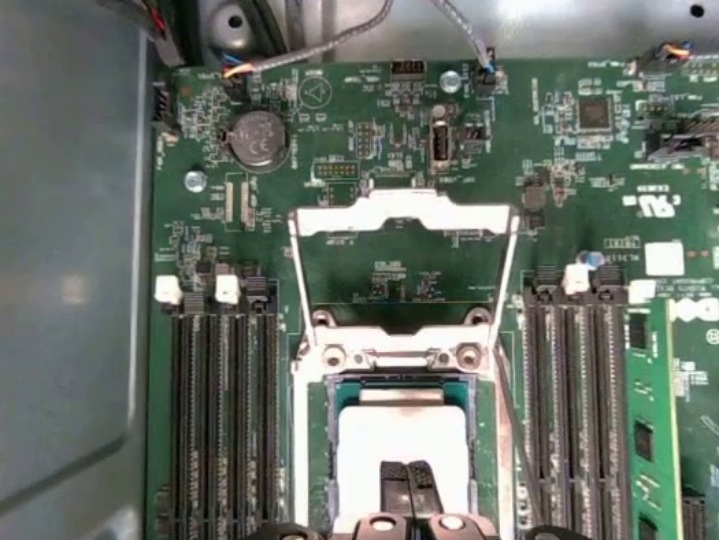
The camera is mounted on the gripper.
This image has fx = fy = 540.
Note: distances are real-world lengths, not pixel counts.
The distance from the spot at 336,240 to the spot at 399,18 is 9.6cm.
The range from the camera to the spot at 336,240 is 19.7cm.
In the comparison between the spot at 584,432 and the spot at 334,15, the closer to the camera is the spot at 584,432.
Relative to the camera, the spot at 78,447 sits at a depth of 15.8cm.
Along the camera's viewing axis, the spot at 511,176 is 19.5cm out.
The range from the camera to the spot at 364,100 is 19.9cm.
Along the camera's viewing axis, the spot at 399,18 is 21.6cm out.
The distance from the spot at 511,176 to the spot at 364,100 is 6.1cm.
